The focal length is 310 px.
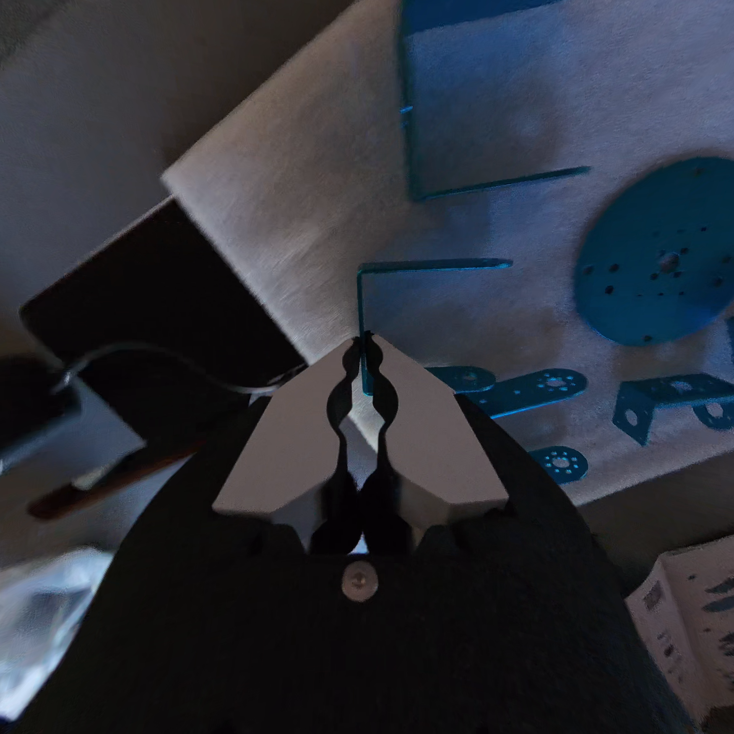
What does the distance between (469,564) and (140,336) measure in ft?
0.600

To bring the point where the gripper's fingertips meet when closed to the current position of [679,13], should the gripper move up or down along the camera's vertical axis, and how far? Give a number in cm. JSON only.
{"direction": "up", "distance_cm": 11.0}

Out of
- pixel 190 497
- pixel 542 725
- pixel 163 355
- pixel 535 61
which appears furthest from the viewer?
pixel 163 355

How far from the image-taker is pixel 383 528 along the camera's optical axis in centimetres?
21.5

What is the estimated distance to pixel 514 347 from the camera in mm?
160

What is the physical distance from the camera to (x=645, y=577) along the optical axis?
243mm

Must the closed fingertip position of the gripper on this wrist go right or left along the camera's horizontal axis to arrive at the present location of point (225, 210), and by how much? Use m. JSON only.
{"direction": "left", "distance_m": 0.062}

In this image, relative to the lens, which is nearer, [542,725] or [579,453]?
[542,725]

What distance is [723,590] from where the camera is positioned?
0.803 ft

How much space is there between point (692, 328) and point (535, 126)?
0.410 ft

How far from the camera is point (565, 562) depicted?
0.183 ft

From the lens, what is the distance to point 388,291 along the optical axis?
14.8 centimetres

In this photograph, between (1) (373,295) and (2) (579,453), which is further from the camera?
(2) (579,453)

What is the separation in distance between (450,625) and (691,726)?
0.032 meters

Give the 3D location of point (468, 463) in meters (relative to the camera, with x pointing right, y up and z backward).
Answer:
(0.024, -0.023, -0.074)

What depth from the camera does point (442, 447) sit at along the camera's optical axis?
7.8 cm

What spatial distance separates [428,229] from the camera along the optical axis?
0.137 m

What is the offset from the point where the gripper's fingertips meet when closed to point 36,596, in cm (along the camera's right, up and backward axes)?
(-19.9, -15.3, -3.2)

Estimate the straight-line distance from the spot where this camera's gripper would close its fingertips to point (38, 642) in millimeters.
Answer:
264

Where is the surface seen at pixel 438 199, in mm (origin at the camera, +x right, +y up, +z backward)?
(31, 72, -132)

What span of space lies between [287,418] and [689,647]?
0.432 metres

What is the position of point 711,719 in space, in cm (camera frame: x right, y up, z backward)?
(38.2, -39.1, -34.1)

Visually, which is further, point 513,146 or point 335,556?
point 513,146

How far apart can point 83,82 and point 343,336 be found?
0.465ft

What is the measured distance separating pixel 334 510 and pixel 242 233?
0.124 meters

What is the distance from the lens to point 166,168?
5.18 inches

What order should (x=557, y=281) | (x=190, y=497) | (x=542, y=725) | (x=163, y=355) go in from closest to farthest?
(x=542, y=725) < (x=190, y=497) < (x=557, y=281) < (x=163, y=355)
